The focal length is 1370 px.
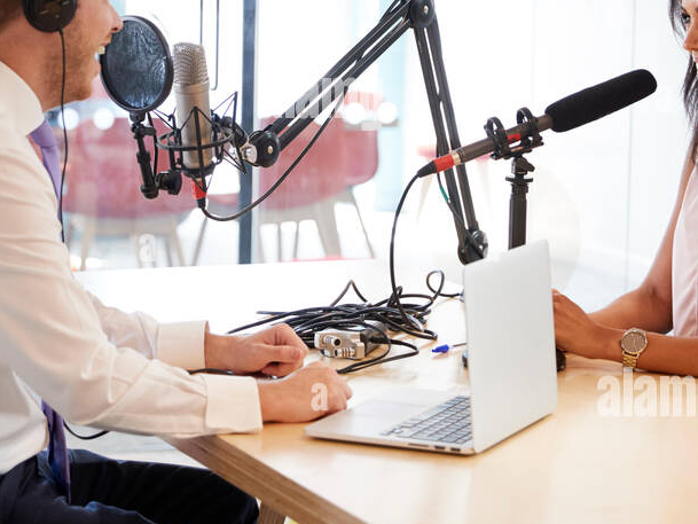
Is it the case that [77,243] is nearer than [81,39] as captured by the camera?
No

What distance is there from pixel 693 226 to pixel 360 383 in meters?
0.68

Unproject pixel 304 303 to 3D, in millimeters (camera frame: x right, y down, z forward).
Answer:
(-77, 70, 2346)

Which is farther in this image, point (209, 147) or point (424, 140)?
point (424, 140)

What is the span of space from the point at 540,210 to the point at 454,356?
2.24 meters

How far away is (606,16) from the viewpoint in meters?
4.03

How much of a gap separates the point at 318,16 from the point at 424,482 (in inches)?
97.3

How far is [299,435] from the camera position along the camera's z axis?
1.69 m

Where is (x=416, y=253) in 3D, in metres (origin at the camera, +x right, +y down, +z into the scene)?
(0.20, -0.02, 4.01)

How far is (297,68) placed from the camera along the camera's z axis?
382 cm

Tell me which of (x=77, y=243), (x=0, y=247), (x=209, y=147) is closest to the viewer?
(x=0, y=247)

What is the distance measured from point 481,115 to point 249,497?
2.10m

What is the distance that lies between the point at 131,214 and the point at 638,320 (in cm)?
181

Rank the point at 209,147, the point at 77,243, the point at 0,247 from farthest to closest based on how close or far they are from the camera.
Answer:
the point at 77,243 > the point at 209,147 > the point at 0,247

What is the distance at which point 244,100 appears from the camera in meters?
3.82

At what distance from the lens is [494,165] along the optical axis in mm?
4222

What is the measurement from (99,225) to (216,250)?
357 millimetres

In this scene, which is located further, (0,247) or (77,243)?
(77,243)

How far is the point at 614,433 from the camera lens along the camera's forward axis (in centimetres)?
172

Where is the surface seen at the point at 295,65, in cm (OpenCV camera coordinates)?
(-15, -55, 382)

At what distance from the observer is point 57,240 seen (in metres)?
1.64

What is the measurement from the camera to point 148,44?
77.0 inches

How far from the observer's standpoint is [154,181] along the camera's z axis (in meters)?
1.99
